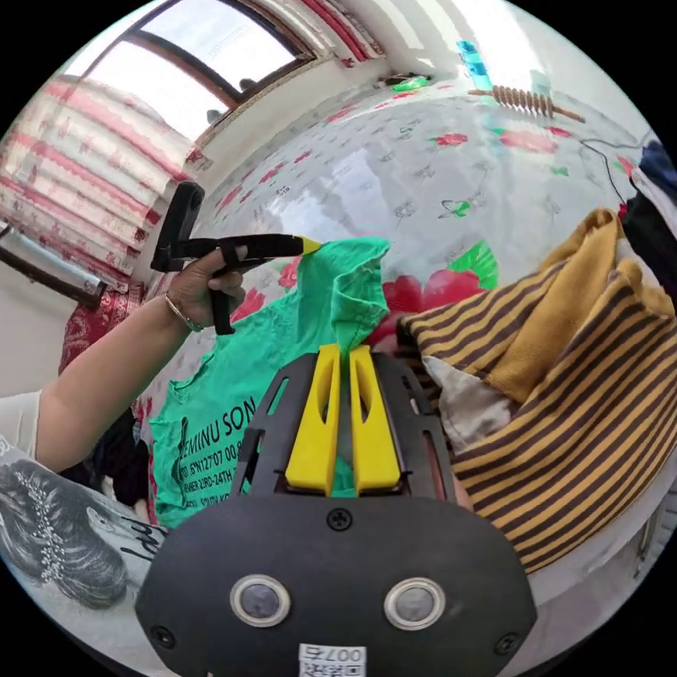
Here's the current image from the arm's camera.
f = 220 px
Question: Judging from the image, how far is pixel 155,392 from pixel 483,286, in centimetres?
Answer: Estimated: 92.2cm.

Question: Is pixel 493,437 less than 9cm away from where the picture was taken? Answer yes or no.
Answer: no

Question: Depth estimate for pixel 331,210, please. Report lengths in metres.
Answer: 0.409m, roughly.

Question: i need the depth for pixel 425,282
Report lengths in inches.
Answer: Depth: 9.9in.

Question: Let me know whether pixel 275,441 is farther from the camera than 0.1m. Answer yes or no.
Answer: no

